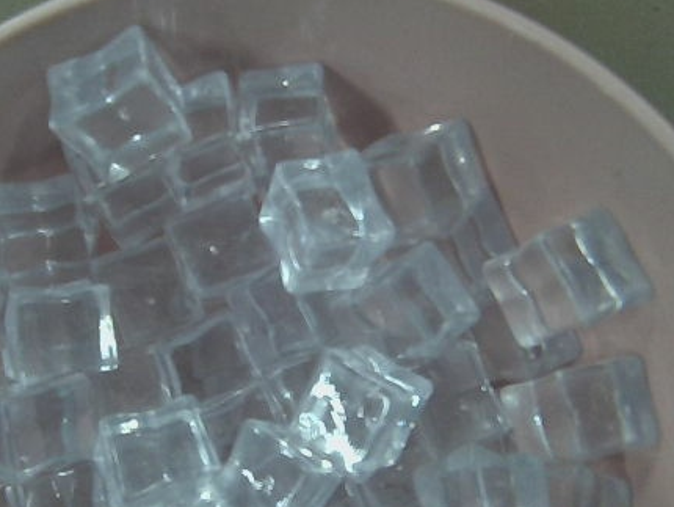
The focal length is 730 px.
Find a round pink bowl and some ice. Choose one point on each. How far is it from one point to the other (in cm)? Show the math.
Round pink bowl: at (417, 51), depth ≈ 14.8 cm
Ice: at (574, 275), depth ≈ 15.0 cm
Difference across the image ≈ 5.6 cm
Depth difference = 15.0 − 14.8 = 0.2 cm
Distance = √(difference across the image² + depth difference²) = √(5.6² + 0.2²) = 5.6 cm
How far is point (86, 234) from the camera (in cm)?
17.3
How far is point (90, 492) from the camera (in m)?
0.17
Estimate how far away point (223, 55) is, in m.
0.16
